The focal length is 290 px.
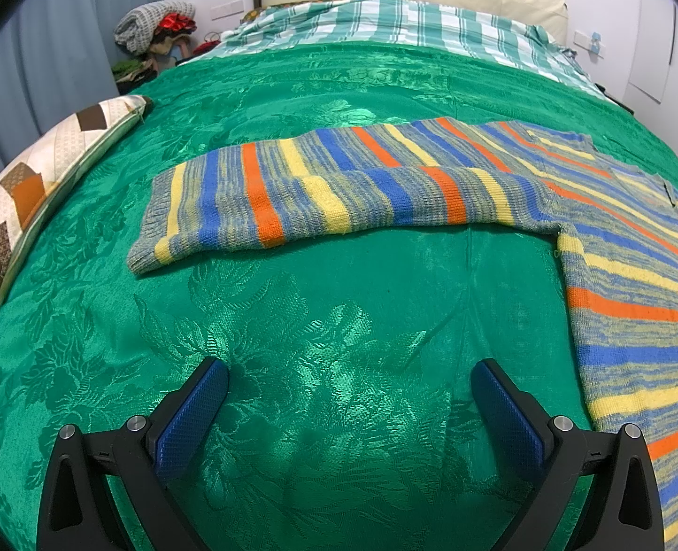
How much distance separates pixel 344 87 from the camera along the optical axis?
0.930ft

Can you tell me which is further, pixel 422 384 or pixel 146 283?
pixel 146 283

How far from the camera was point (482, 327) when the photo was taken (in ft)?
0.364

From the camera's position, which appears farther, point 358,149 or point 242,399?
point 358,149

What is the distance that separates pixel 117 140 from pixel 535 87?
0.705 m

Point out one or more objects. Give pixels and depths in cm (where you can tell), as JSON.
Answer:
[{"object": "patchwork cushion", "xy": [39, 201]}, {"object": "plaid sheet", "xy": [400, 28]}, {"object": "striped knit sweater", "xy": [643, 267]}, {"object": "green bedspread", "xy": [344, 306], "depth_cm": 12.0}]

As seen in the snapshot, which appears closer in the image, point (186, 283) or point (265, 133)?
point (186, 283)

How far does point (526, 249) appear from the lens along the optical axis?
134 mm

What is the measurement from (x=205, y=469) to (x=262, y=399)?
0.038 metres

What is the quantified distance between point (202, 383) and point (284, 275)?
6.2 centimetres

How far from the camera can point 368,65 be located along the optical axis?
1.186ft

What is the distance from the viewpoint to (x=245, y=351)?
11.1 centimetres

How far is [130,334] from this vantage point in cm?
11.6

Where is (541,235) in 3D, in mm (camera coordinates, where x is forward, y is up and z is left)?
(138, 24, -117)

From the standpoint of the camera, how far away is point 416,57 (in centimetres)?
44.8

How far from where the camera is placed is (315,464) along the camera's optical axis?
86 mm

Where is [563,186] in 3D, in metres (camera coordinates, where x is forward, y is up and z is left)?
(0.159, 0.067, -0.164)

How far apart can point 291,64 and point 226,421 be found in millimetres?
541
